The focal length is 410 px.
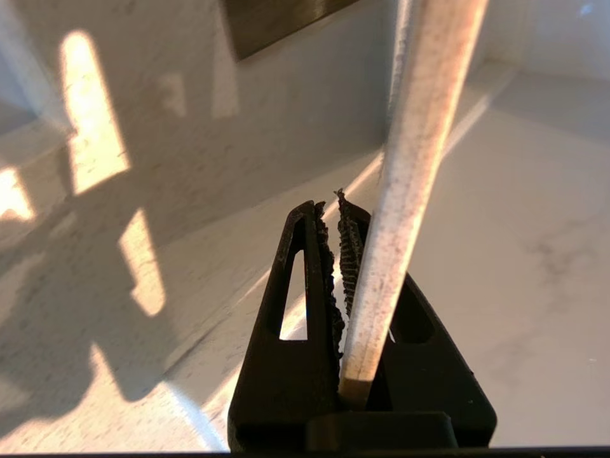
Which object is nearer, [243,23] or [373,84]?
[243,23]

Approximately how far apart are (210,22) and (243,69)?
1.43 inches

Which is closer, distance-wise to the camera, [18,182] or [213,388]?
[18,182]

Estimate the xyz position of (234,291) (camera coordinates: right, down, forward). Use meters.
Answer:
(-0.057, 0.050, 0.326)

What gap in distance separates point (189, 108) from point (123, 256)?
9.2 cm

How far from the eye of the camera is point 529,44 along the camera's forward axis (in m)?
0.589

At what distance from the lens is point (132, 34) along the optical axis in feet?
0.625

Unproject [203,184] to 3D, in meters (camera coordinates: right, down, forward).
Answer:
(-0.065, -0.028, 0.259)

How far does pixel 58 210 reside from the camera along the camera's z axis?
19.1 cm

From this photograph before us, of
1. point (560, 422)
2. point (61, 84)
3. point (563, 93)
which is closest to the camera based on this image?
point (61, 84)

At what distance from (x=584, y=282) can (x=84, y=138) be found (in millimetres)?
348

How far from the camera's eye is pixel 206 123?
0.802 ft

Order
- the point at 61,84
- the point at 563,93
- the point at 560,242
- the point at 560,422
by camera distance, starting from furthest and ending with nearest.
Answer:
the point at 563,93
the point at 560,242
the point at 560,422
the point at 61,84

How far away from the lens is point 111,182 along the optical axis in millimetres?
207

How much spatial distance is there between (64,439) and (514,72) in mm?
663

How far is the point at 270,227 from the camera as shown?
0.333 meters

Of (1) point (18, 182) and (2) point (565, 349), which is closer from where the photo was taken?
(1) point (18, 182)

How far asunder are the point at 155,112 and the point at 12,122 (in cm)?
6.7

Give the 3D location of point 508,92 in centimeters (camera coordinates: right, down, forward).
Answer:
(27.0, -18.2, 55.1)

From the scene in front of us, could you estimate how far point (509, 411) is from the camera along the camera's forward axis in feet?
0.814

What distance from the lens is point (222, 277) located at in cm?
30.6

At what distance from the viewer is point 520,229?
361mm

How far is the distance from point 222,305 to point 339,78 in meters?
0.207
